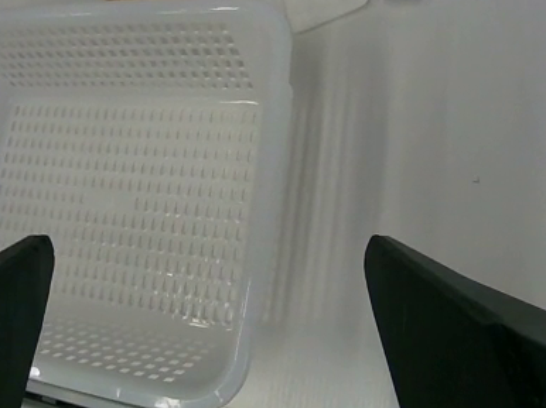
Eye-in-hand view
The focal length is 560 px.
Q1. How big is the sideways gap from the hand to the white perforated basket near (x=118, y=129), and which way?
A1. Just about 8.3 centimeters left.

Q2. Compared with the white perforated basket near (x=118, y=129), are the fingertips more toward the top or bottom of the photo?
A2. The fingertips are closer to the bottom edge than the white perforated basket near (x=118, y=129).

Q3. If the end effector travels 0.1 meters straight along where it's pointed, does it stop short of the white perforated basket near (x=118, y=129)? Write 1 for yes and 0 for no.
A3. 1

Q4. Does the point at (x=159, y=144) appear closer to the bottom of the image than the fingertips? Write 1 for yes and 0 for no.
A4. 0.

